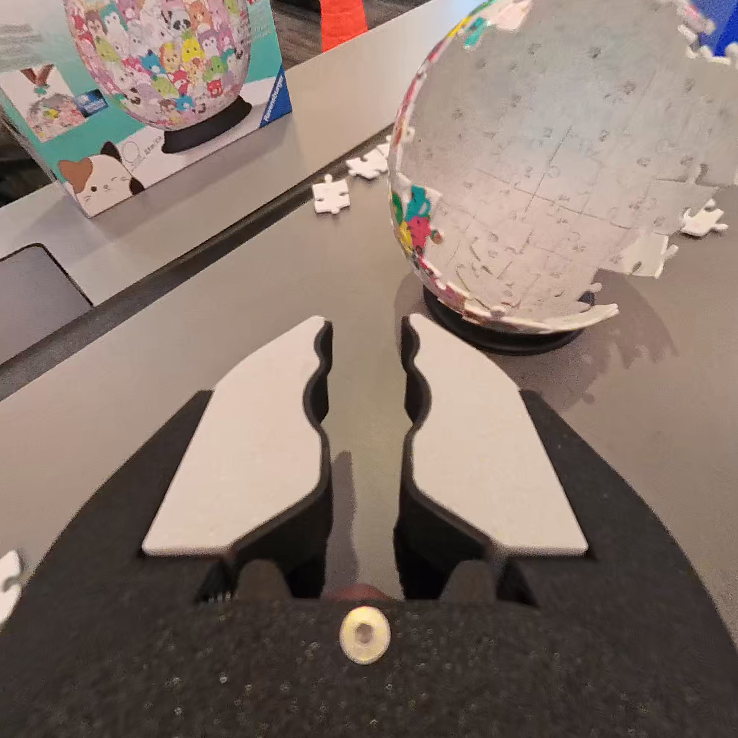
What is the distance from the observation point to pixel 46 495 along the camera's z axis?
18.5 centimetres

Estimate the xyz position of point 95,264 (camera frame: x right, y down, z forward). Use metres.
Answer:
(-0.179, -0.070, 0.263)

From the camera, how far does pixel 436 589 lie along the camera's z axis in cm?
15.4

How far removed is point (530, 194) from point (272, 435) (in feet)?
0.462

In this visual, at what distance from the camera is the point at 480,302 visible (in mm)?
160

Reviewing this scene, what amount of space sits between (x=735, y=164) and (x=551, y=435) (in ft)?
0.491

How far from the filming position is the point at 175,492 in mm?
72

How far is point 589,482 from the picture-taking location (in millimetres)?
73

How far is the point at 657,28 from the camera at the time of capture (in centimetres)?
12.3

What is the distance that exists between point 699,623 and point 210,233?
0.959 ft

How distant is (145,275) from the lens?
10.03 inches

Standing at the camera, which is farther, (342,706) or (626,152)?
(626,152)

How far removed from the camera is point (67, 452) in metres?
0.195

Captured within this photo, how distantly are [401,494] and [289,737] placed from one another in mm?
40

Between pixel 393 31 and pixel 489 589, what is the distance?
54.5 centimetres

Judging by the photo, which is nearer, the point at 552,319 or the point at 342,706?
the point at 342,706

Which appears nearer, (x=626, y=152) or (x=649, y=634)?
(x=649, y=634)

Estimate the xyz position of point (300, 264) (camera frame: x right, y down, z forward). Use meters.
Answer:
(-0.043, -0.066, 0.250)

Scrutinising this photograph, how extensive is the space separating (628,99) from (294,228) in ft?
0.627

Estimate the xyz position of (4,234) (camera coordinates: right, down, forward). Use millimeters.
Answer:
(-259, -97, 287)

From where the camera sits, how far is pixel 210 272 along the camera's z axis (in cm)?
25.2
